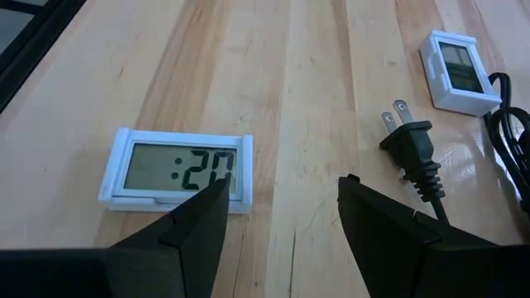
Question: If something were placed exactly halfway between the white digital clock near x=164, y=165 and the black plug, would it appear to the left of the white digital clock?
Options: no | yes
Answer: no

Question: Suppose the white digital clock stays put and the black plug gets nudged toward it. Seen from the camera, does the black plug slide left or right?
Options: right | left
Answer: left

